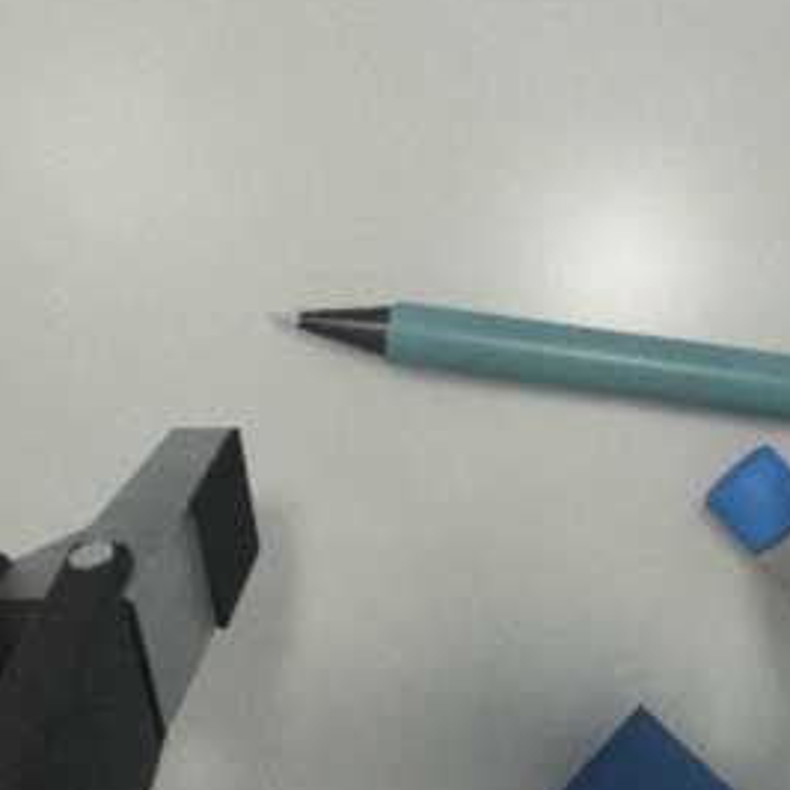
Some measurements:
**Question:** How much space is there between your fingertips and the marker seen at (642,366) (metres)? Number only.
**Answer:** 0.047

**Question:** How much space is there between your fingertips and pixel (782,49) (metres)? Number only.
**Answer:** 0.112

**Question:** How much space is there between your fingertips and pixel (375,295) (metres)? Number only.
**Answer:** 0.071

